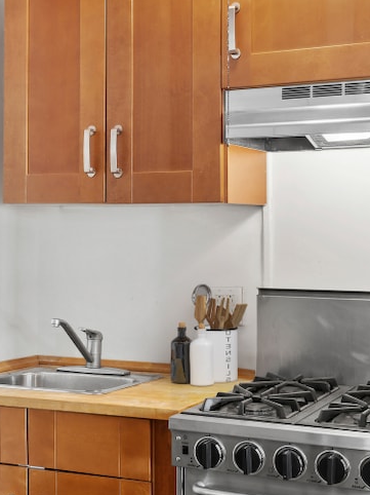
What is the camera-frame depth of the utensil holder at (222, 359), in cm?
292.8
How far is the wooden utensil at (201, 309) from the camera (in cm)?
300.4
